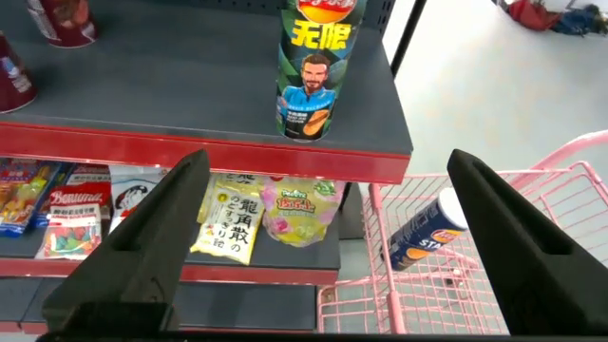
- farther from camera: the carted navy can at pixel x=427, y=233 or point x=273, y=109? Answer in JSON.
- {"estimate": "carted navy can at pixel x=427, y=233"}
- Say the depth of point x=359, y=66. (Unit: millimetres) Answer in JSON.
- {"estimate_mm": 457}
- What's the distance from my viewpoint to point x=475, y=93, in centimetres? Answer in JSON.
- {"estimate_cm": 203.8}
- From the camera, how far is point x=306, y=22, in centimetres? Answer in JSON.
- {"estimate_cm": 24.5}
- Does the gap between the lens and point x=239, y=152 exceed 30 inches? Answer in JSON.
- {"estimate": false}
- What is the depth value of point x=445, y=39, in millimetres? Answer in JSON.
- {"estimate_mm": 2356}
